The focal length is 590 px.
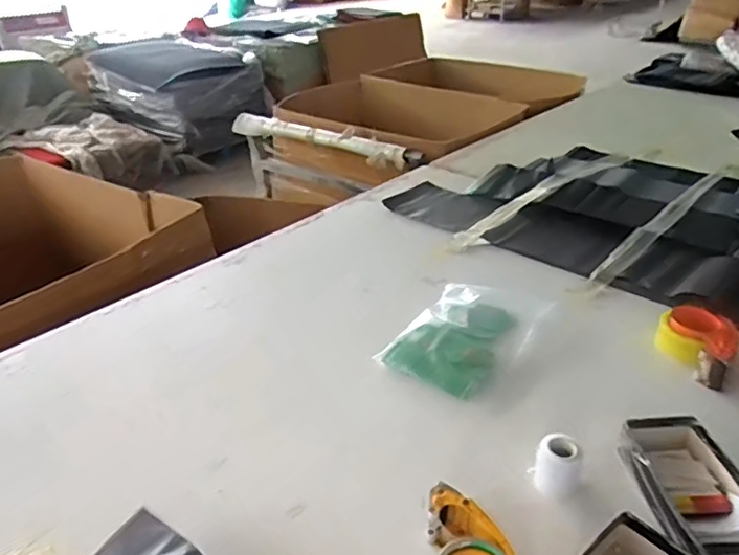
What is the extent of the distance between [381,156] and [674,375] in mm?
1392

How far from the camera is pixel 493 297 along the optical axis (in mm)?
1163

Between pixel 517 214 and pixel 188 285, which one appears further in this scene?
pixel 517 214

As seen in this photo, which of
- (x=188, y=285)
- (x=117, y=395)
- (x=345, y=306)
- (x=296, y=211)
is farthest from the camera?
(x=296, y=211)

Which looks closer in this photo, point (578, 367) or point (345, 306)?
point (578, 367)

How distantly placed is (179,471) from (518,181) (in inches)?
49.79

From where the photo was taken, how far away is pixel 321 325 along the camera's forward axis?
1.110 metres

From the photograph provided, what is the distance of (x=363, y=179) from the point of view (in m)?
2.422

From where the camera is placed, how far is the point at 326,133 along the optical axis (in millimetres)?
2364

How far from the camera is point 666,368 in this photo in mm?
1013

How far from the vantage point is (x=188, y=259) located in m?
1.672

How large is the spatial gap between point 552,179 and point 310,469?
1.193 m

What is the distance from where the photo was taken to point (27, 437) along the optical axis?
2.881ft

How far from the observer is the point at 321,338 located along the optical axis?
108.2 cm

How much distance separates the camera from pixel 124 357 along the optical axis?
1016 millimetres

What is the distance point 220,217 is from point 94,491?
1792 mm

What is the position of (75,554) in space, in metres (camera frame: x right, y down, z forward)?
(-0.344, 0.324, 0.695)

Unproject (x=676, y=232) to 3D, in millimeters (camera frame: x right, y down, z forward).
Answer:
(721, -104, 1391)

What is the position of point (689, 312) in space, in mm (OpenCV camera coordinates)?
(555, 61, 1029)

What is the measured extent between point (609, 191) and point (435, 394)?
3.415ft

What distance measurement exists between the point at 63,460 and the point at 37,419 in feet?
0.379

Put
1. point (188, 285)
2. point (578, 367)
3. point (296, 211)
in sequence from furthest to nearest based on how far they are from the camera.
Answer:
point (296, 211) → point (188, 285) → point (578, 367)
